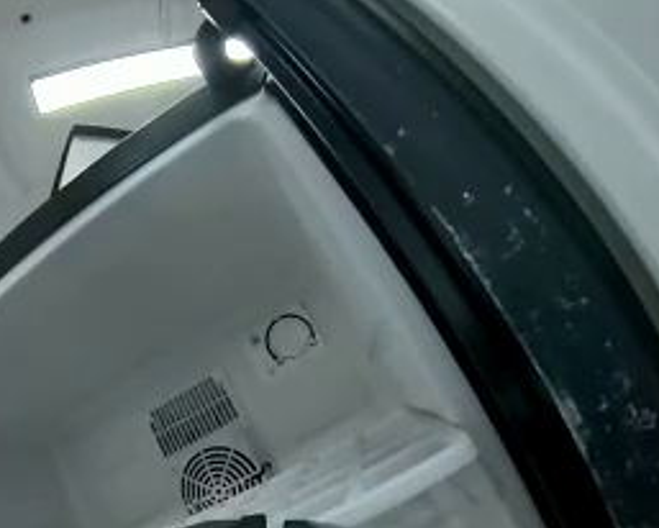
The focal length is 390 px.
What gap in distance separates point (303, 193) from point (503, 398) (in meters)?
0.109

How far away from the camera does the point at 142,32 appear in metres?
2.190

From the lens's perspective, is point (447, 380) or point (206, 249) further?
point (206, 249)

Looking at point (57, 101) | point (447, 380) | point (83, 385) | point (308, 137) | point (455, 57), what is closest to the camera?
point (455, 57)

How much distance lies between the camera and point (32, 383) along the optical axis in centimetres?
22.1

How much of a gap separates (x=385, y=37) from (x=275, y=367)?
0.931 feet

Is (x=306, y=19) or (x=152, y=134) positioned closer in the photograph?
(x=306, y=19)

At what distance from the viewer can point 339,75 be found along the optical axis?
96 mm

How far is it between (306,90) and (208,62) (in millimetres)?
69

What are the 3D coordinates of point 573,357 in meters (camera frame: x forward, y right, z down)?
(0.068, 0.047, 0.016)

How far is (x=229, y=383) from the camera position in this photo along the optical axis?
326mm

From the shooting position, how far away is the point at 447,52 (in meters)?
0.082

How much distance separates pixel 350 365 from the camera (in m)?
0.319

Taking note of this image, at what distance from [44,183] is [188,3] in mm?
1714

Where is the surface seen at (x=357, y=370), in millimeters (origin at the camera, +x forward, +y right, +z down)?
(317, 25, 88)

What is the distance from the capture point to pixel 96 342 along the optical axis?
23.6 centimetres

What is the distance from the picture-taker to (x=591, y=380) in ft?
0.217

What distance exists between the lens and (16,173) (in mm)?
2361

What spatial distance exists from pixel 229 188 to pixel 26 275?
0.108 metres

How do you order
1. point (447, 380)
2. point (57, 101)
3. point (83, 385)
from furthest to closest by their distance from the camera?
point (57, 101) → point (83, 385) → point (447, 380)

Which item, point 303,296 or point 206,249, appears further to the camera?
point 303,296

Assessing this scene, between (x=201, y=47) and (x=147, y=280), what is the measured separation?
0.433 feet

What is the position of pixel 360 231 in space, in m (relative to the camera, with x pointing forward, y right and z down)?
(0.141, 0.011, -0.012)
